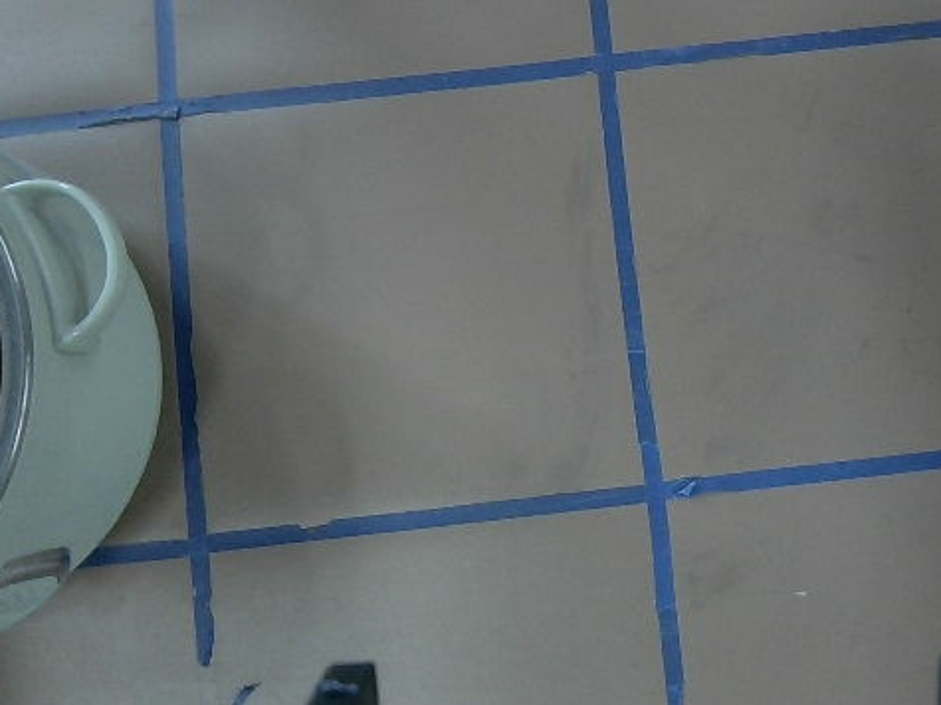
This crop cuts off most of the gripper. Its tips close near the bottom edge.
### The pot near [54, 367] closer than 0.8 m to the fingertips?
Yes

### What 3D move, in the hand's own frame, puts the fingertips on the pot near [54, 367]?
Left 0.228 m, up 0.029 m and forward 0.212 m

